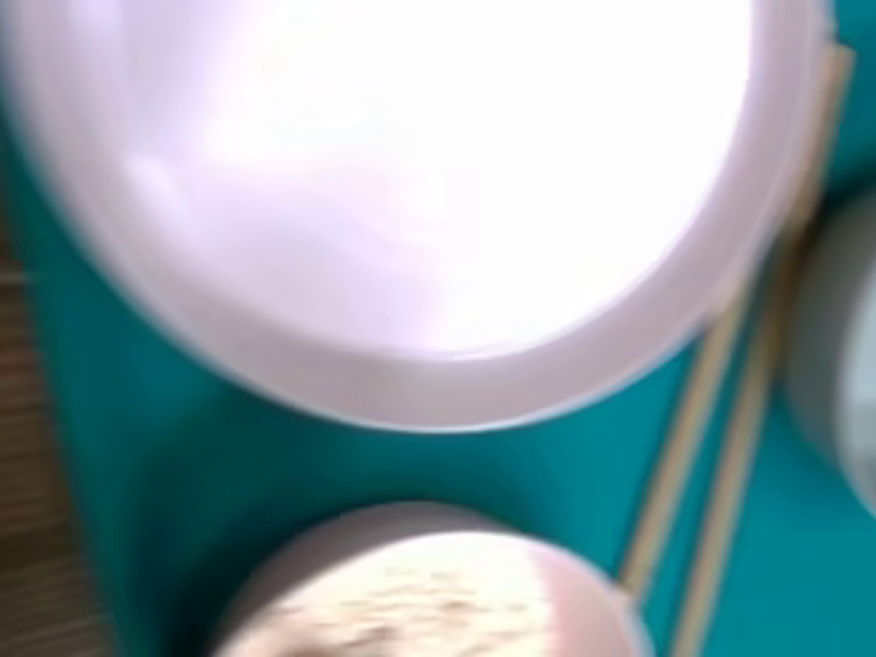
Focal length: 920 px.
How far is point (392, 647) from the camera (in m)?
0.250
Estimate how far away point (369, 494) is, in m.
0.250
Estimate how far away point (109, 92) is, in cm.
18.8
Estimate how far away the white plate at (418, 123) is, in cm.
21.7
